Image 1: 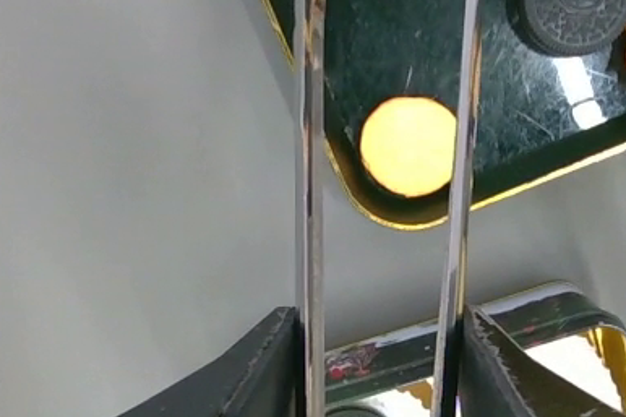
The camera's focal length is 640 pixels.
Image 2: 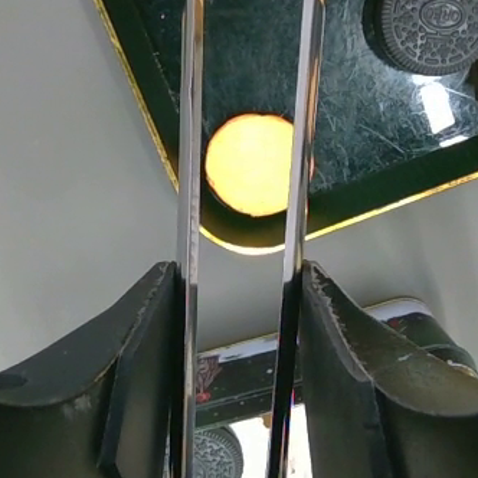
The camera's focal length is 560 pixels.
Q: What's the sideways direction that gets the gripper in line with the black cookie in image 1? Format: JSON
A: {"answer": "right"}
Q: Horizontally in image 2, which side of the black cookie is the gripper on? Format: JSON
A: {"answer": "left"}
